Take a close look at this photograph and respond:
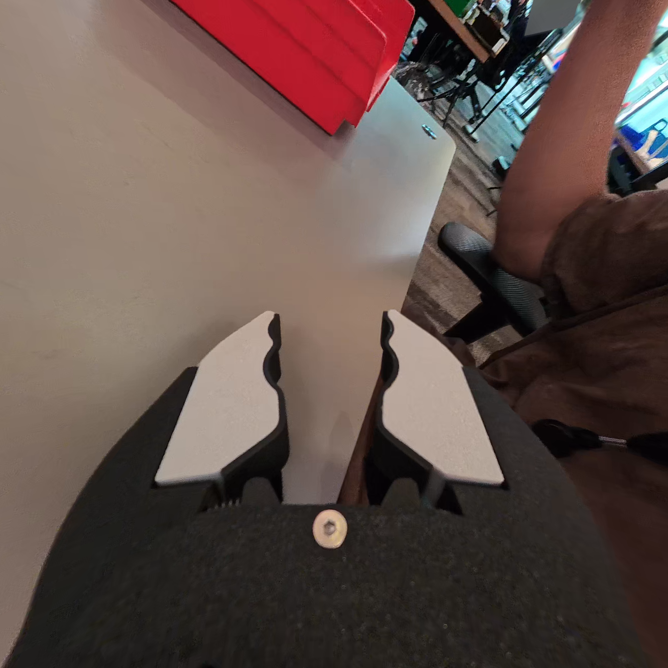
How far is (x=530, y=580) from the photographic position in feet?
0.142

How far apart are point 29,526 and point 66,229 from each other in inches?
5.66

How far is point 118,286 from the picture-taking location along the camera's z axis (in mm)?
157

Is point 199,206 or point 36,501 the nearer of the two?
point 36,501

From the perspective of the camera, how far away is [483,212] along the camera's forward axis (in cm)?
243.6

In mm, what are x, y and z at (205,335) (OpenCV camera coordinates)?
(-78, 1, 171)

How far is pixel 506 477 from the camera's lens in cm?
6.1

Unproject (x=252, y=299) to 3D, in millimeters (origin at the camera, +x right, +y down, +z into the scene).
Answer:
(-57, -24, 196)

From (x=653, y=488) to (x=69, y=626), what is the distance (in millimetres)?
309

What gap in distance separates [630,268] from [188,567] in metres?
0.391

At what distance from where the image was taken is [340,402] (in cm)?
19.9

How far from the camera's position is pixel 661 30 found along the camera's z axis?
326.6 cm

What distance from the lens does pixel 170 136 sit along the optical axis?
21.7 centimetres

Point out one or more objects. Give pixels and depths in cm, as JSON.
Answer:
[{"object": "black chair armrest", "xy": [487, 267], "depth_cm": 39.1}]

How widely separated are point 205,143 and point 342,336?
19.6 cm

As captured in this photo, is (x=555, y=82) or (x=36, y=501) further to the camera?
(x=555, y=82)

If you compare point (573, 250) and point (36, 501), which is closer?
point (36, 501)

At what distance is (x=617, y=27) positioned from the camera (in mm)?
228
